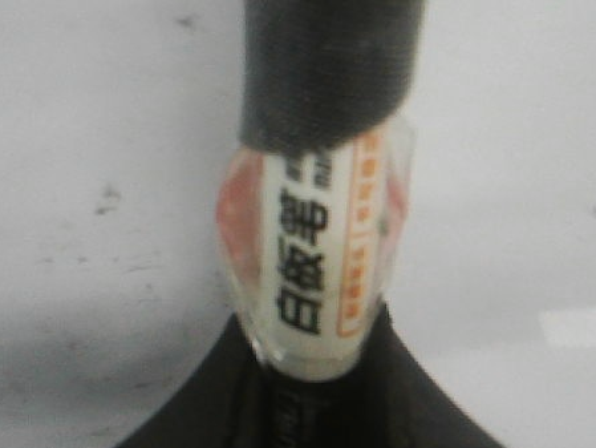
Q: What's the depth of point (140, 382) in this frame (cm)? Just the number.
A: 15.9
Q: Let me check the distance from point (308, 261) to point (133, 156). In cm, please. Just the number.
A: 6.0
Q: Between point (209, 176) and point (308, 261), which is at greater depth?
A: point (209, 176)
Q: Which would the camera see as farther away: point (373, 29) or point (475, 306)?
A: point (475, 306)
